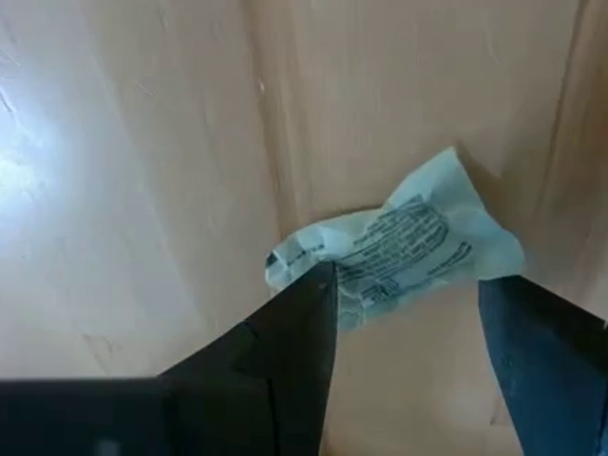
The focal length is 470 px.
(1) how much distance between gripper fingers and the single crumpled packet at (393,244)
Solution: 0.5 inches
